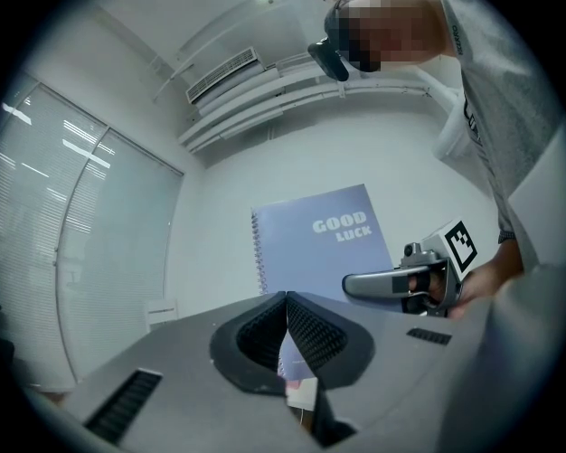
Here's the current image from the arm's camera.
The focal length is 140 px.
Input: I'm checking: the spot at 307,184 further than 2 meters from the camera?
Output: no
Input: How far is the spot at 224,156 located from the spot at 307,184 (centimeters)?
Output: 144.1 centimeters
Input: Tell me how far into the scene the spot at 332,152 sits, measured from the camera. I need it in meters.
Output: 1.174 meters
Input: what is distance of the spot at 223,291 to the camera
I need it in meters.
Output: 1.143 meters
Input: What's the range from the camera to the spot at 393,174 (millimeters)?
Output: 903 millimeters
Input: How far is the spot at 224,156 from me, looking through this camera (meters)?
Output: 1.821 meters
